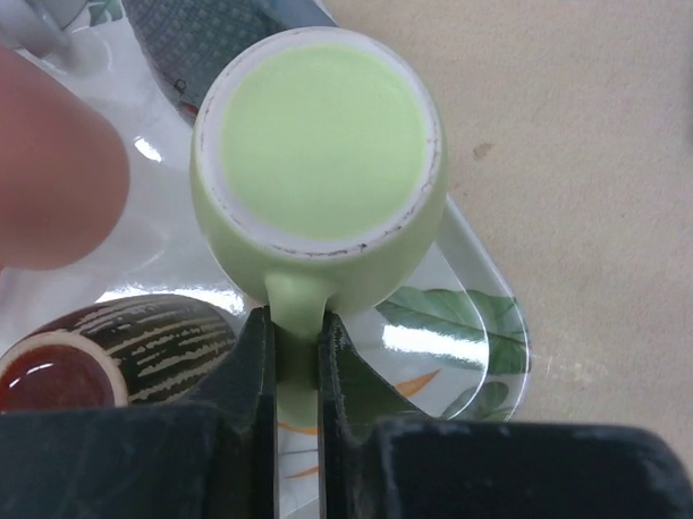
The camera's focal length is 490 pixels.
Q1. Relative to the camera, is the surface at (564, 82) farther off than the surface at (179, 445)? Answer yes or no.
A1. yes

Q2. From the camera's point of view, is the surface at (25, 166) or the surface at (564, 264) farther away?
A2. the surface at (564, 264)

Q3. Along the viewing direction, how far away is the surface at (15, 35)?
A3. 0.190 m

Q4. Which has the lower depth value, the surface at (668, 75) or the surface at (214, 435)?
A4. the surface at (214, 435)

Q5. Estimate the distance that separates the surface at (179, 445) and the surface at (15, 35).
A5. 0.228 m

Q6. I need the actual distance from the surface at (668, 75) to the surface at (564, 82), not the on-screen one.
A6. 0.044 m

